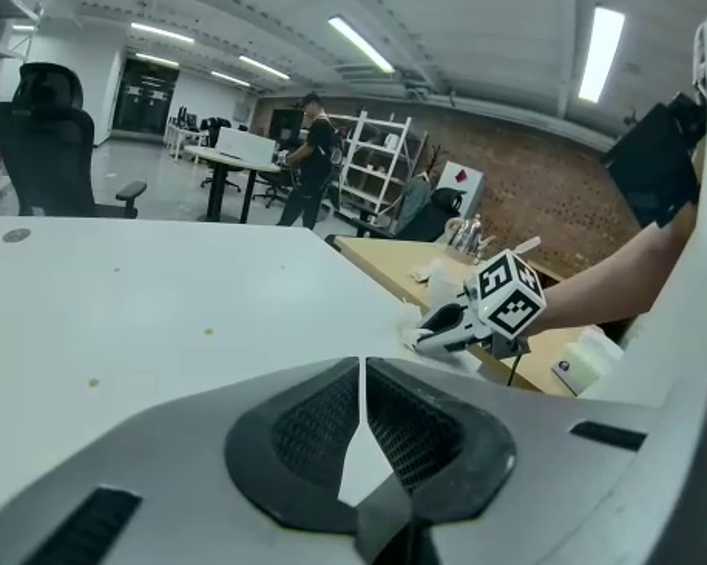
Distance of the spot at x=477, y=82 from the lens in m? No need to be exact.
2.4
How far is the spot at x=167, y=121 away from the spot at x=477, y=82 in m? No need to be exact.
6.8
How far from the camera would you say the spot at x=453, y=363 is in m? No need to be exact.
0.4
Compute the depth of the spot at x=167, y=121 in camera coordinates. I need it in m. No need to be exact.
4.0
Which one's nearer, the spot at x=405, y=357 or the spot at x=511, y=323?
spot at x=511, y=323
